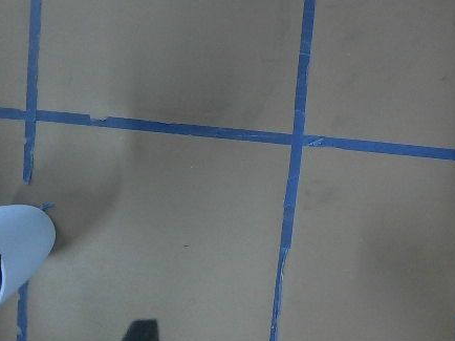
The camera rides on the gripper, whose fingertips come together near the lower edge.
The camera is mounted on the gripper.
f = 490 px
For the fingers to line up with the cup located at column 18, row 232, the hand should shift 21 centimetres left.
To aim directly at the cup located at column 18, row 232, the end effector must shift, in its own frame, down.
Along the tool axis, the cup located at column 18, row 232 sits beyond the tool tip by 23 centimetres.
